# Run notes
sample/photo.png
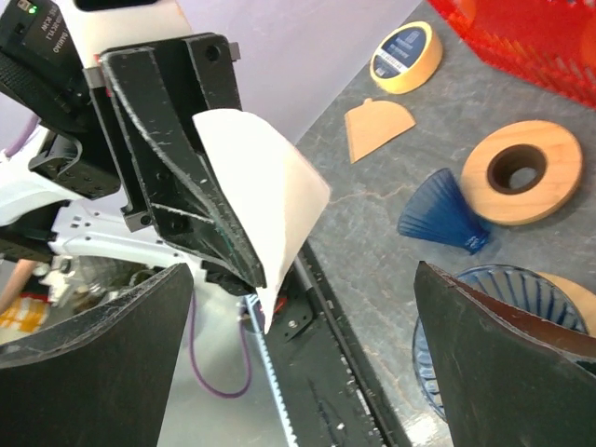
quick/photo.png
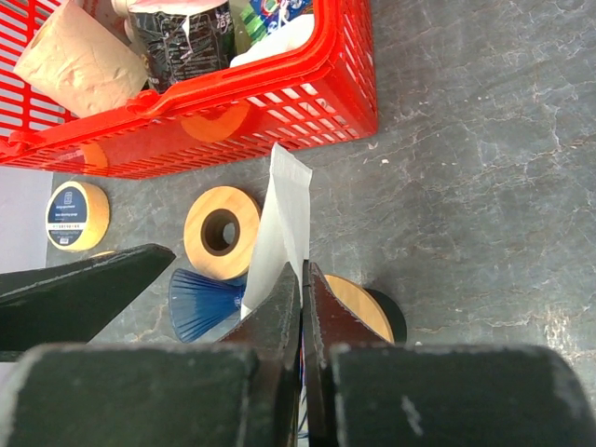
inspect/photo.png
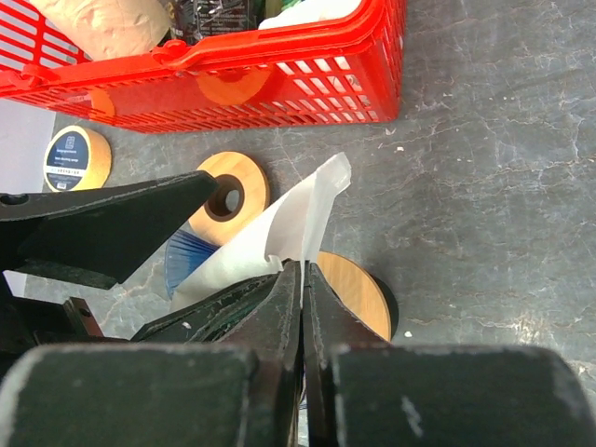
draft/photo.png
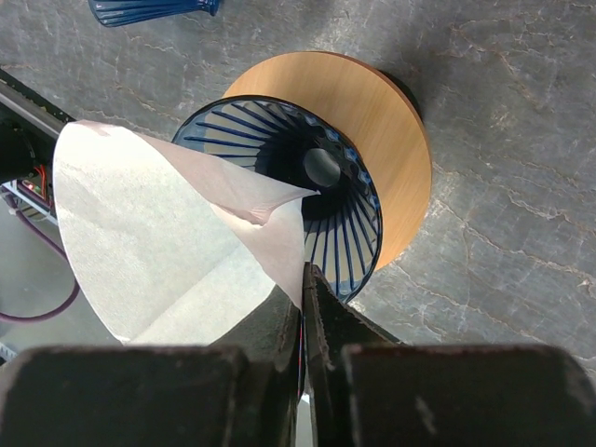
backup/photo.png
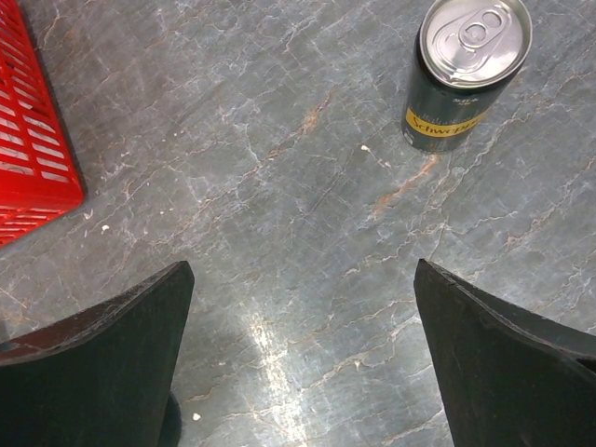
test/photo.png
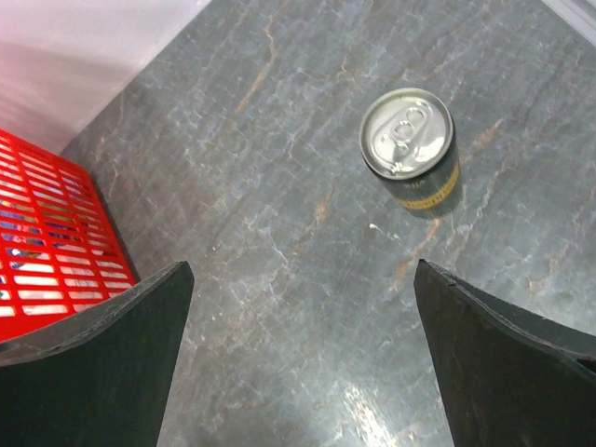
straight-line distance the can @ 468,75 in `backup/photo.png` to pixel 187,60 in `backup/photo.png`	294 mm.
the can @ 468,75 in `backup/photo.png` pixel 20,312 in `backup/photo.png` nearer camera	The can @ 468,75 in `backup/photo.png`.
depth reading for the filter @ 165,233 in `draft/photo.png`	149 mm.
